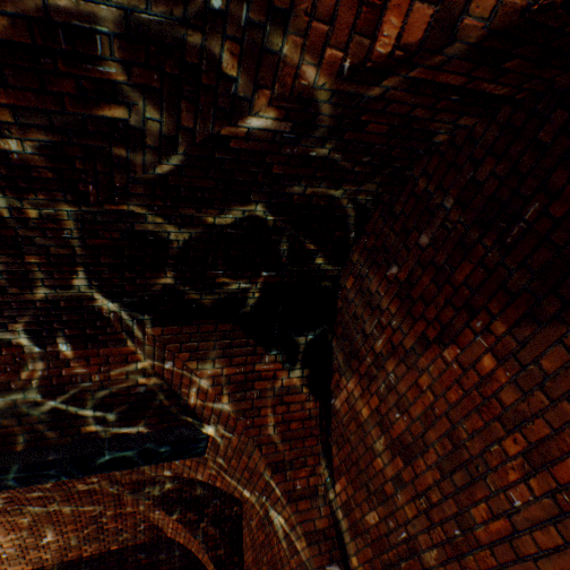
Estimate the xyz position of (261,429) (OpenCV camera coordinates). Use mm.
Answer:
(-242, 1451, 3694)

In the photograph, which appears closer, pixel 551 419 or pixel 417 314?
pixel 551 419

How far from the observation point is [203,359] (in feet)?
11.1

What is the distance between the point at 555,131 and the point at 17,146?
2664mm

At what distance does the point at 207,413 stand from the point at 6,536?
16.2 feet

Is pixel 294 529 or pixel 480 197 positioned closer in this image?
pixel 480 197

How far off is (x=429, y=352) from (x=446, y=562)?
1.29 m

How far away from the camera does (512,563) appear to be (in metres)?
1.94

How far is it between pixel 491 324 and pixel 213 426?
9.85 ft

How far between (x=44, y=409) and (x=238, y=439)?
1867mm

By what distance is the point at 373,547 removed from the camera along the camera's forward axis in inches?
121

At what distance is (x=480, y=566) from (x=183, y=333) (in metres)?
2.55

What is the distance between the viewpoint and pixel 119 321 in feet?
9.87

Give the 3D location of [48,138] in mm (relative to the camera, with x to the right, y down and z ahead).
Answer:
(-1272, -786, 1864)

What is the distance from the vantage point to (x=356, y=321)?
321 centimetres

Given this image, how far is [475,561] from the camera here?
7.06ft

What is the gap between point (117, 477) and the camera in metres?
5.35

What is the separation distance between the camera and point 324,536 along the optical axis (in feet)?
11.9

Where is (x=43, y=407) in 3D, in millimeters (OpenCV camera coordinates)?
(-2241, 1134, 3298)

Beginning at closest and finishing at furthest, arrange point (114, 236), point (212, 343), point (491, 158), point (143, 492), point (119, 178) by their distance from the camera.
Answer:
point (491, 158)
point (119, 178)
point (114, 236)
point (212, 343)
point (143, 492)

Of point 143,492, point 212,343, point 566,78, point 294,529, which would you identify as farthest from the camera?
point 143,492

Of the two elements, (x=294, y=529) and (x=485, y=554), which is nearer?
(x=485, y=554)

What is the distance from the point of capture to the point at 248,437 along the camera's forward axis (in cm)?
367
